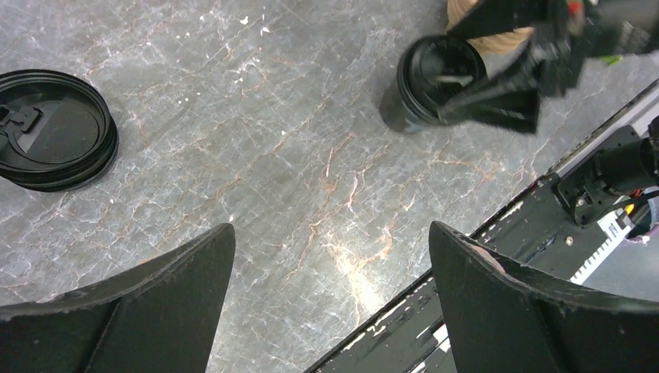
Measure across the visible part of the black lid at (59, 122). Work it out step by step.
Real size ≈ 9.9 cm
Edges: (59, 71), (59, 190)
Size in pixels = 190 - 71 = 119 px
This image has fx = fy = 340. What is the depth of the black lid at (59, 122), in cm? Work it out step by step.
Depth = focal length * real size / size in pixels = 340 * 9.9 / 119 = 28.3 cm
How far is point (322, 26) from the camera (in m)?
0.41
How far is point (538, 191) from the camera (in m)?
0.44
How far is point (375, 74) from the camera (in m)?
0.41
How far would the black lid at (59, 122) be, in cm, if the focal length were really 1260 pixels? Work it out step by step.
Depth = focal length * real size / size in pixels = 1260 * 9.9 / 119 = 104.8 cm
